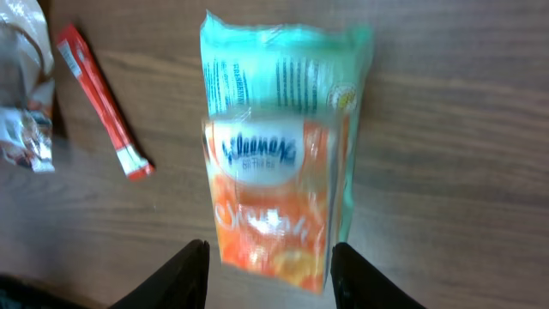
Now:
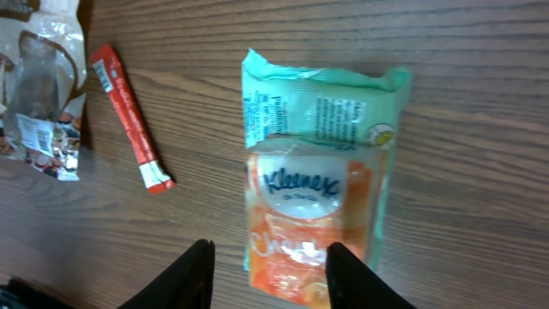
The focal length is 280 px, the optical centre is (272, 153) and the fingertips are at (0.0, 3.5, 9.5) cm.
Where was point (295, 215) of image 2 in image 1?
[255, 183]
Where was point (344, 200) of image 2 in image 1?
[302, 163]
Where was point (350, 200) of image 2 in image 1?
[308, 163]
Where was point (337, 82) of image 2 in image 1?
[295, 42]
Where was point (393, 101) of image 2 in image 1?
[353, 60]
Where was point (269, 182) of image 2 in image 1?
[227, 151]
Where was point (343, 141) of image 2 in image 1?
[305, 107]
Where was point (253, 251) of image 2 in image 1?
[219, 225]
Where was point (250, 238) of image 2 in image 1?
[215, 211]
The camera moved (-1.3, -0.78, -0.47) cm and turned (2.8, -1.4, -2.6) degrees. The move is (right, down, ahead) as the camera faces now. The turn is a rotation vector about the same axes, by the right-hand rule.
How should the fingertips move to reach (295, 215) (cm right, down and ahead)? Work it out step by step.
Same point in image 1: (255, 183)
Lens distortion: small
With the camera's turn undone = (255, 183) rotated by (-2.8, 1.4, 2.6) degrees = (260, 196)
Shift in x = 260 - 295 = -35 px
Pixels from centre = 260 - 272 = -12 px
Depth = (focal length · move right - pixels from centre · move ahead) / shift = (280 · (-1.3) - (-12) · (-0.47)) / (-35) = (-364 - 5.64) / (-35) = -369.64 / (-35) = 10.6 cm
Right of the camera = (x - centre x) · depth / focal length = (295 - 272) · 10.6 / 280 = 0.9 cm
Down from the camera = (y - centre y) · depth / focal length = (215 - 153) · 10.6 / 280 = 2.3 cm
From the fingertips = (right, down, depth) - fingertips = (0.9, 2.3, 10.6) - (0.0, 3.5, 9.5) = (0.9, -1.2, 1.1) cm
Would the fingertips close on that exact spot? maybe
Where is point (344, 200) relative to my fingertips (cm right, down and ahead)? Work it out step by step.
Same point in image 1: (302, 163)
Lens distortion: small
With the camera's turn undone = (302, 163) rotated by (-2.8, 1.4, 2.6) degrees = (308, 178)
Shift in x = 308 - 344 = -36 px
Pixels from centre = 308 - 272 = 36 px
Depth = (focal length · move right - pixels from centre · move ahead) / shift = (280 · (-1.3) - 36 · (-0.47)) / (-36) = (-364 - (-16.92)) / (-36) = -347.08 / (-36) = 9.6 cm
Right of the camera = (x - centre x) · depth / focal length = (344 - 272) · 9.6 / 280 = 2.5 cm
Down from the camera = (y - centre y) · depth / focal length = (200 - 153) · 9.6 / 280 = 1.6 cm
From the fingertips = (right, down, depth) - fingertips = (2.5, 1.6, 9.6) - (0.0, 3.5, 9.5) = (2.5, -1.9, 0.1) cm
Would the fingertips close on that exact spot? maybe
